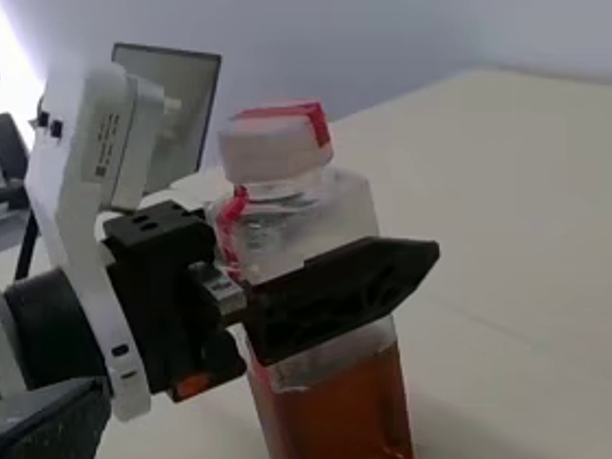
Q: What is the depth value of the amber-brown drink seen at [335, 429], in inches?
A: Estimated at 13.3 in.
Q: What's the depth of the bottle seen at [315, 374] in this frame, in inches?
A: Somewhere near 12.9 in.
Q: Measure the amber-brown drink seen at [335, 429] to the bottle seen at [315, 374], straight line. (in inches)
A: 1.1 in or so.
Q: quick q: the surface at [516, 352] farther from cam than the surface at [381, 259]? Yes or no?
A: Yes.
